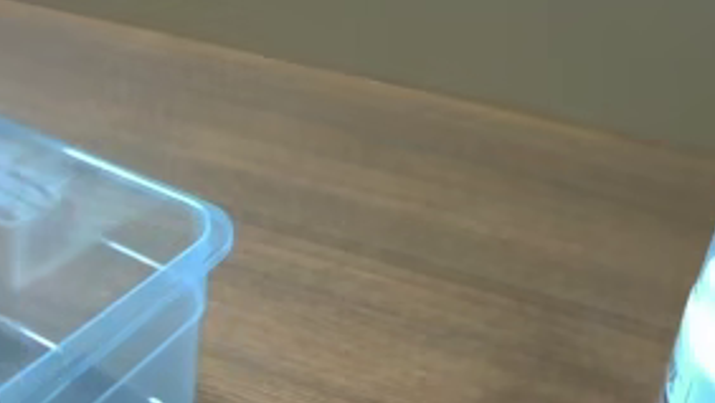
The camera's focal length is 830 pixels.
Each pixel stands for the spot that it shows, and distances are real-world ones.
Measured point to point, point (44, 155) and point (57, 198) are 2 cm apart.
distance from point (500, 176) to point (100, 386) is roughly 34 cm
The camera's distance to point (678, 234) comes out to 50 cm.
